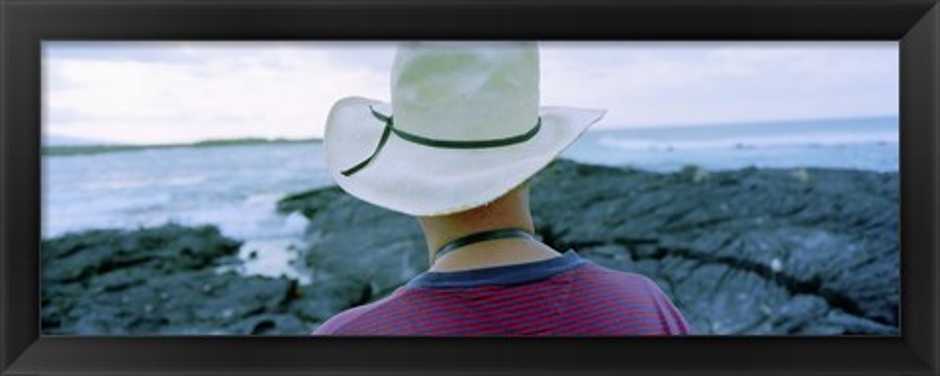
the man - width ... 45 cm.
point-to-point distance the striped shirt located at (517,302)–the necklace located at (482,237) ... 10 cm.
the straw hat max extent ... 36 cm.
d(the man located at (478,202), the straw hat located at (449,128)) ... 13 cm.
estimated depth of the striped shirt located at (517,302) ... 167 cm.
